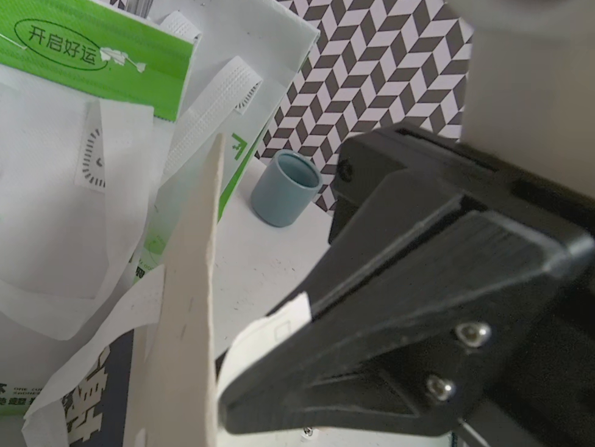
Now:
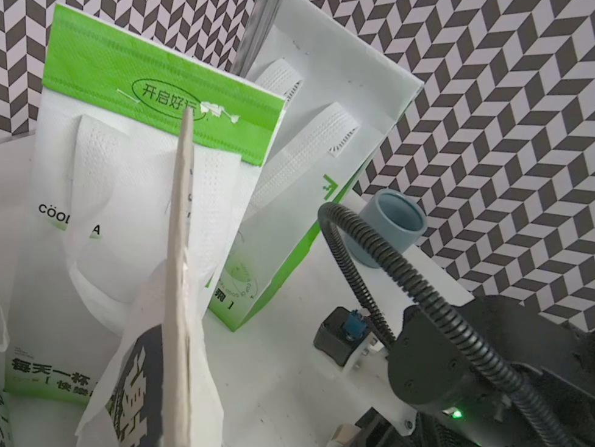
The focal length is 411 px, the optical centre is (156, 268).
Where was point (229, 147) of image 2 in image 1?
[139, 100]
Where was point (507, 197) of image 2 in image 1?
hidden
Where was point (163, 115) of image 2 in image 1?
[57, 64]
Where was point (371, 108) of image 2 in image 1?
[272, 61]
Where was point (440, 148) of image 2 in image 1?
[324, 108]
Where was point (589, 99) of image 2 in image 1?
[441, 55]
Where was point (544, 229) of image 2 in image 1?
hidden
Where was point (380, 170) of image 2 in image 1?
[273, 133]
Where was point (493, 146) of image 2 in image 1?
[369, 103]
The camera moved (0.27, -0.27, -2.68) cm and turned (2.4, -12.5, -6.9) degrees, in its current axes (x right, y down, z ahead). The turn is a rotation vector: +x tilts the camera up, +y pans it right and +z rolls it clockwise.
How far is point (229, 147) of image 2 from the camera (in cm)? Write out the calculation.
Same point in image 1: (139, 100)
Lens distortion: small, but non-square pixels can throw off triangulation
Depth ≈ 21.2 cm
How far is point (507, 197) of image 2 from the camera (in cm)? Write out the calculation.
Same point in image 1: hidden, so can't triangulate
Depth ≈ 56.3 cm
